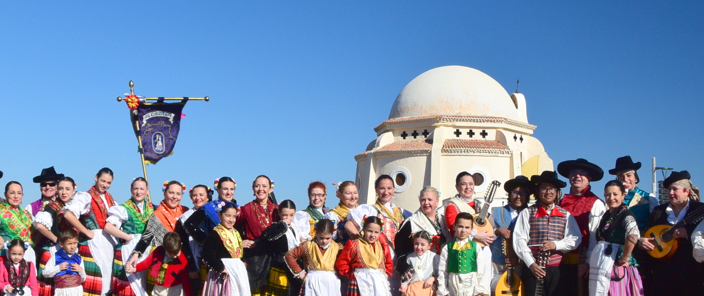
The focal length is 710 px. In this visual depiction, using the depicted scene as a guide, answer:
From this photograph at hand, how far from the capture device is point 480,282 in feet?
19.7

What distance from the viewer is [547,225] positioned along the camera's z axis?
625 cm

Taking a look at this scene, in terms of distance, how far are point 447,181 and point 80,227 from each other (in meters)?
20.0

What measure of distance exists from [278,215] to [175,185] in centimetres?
111

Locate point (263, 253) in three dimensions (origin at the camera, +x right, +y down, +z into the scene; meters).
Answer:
(-0.79, 0.93, 6.22)

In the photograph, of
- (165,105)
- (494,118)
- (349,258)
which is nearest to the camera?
(349,258)

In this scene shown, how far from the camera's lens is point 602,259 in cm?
597

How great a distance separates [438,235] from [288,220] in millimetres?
1351

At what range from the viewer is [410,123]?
27.1 metres

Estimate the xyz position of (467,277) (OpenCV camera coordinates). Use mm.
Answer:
(962, 1082, 5959)

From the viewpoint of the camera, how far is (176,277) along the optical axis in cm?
626

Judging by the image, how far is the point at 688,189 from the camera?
632 centimetres

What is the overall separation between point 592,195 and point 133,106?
219 inches

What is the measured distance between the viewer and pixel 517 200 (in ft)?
21.5

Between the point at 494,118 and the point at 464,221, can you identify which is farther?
the point at 494,118

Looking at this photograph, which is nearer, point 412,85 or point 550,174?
point 550,174

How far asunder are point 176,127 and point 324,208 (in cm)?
318

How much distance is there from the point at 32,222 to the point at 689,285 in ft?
19.5

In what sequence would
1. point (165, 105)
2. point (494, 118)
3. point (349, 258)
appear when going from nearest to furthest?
1. point (349, 258)
2. point (165, 105)
3. point (494, 118)

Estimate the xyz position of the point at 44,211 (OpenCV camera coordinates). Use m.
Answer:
(-2.90, 0.60, 6.53)

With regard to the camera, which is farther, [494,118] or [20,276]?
[494,118]

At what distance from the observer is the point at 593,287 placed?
237 inches

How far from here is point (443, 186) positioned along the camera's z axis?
25.5 metres
